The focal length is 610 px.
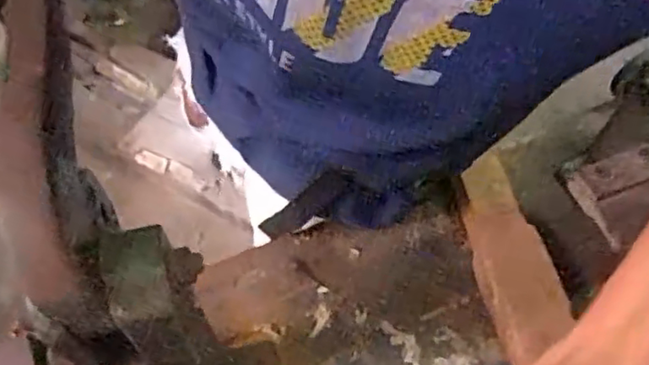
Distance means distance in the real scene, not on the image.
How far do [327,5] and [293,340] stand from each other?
12.32 inches

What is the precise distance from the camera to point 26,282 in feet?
5.420

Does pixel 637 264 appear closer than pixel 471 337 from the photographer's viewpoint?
Yes

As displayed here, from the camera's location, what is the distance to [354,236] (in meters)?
0.565

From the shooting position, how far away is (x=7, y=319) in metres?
1.556

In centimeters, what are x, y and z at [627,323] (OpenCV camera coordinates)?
(15.9, 7.5, 31.6)

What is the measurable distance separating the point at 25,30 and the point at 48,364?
1360mm

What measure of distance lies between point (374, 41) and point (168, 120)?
1242mm

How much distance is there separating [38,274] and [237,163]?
3.490ft

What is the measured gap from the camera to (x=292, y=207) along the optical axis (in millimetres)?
514

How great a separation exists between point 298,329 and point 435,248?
0.476ft

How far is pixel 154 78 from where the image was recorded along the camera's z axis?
1539 mm

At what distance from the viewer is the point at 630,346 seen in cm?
31.2

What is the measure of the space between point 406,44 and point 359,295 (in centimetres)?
29.2

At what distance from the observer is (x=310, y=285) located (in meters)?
0.538

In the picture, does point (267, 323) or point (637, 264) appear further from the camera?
point (267, 323)

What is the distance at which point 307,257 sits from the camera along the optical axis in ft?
1.820

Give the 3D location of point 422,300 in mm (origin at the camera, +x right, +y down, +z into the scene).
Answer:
(86, 104, 528)

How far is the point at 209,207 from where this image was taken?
1.467m

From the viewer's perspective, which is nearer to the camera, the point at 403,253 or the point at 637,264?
the point at 637,264

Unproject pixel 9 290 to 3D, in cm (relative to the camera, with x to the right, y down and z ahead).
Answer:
(-83.6, 28.9, 160.2)
